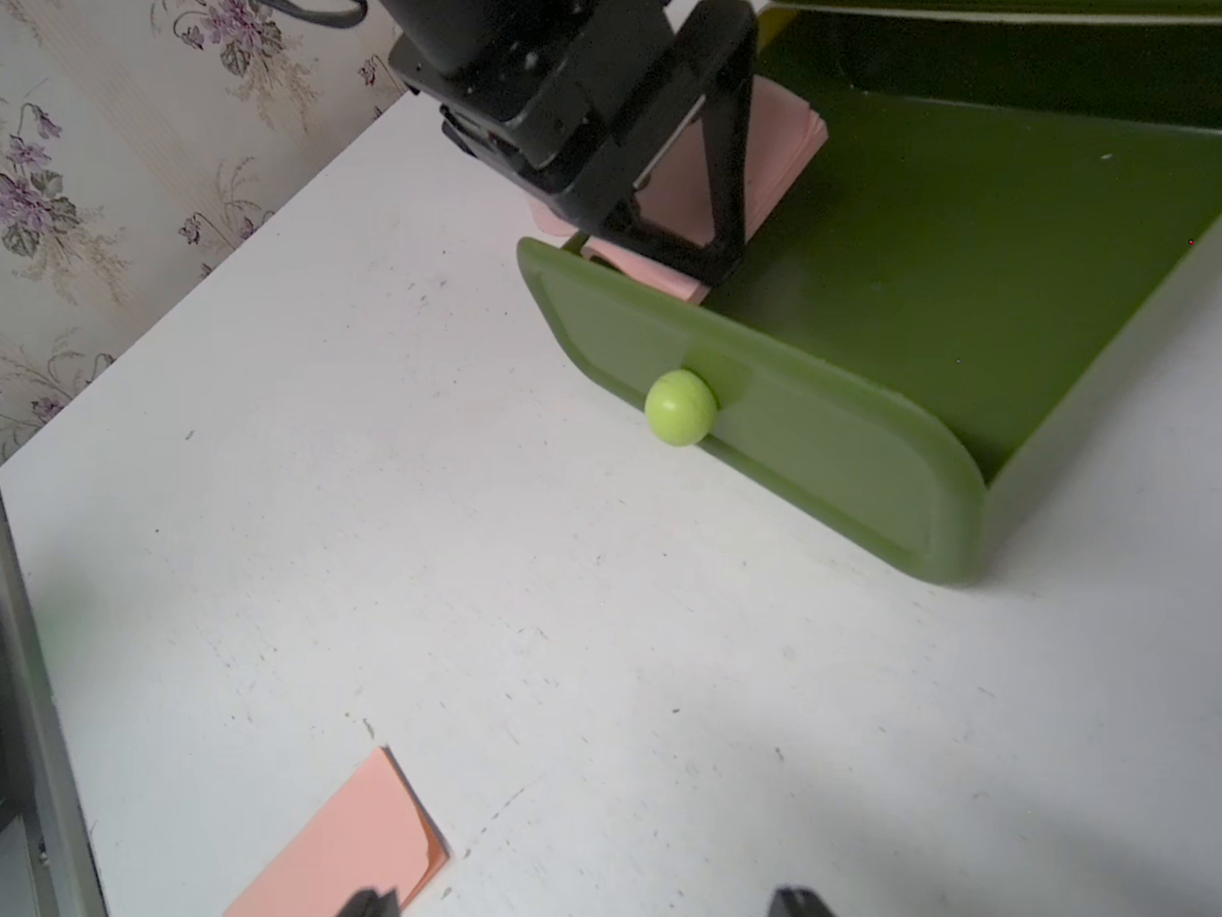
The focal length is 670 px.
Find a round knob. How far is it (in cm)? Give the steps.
Location: (678, 404)
Endpoints: (658, 379), (702, 437)
Size in the image = √((702 − 658)² + (437 − 379)²) = 73 px
Real size ≈ 2.3 cm
Distance from the camera = focal length × real size ÷ size in the image = 670 × 2.3 ÷ 73 = 21.1 cm
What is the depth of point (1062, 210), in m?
0.246
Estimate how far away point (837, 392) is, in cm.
16.5
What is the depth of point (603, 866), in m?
0.197
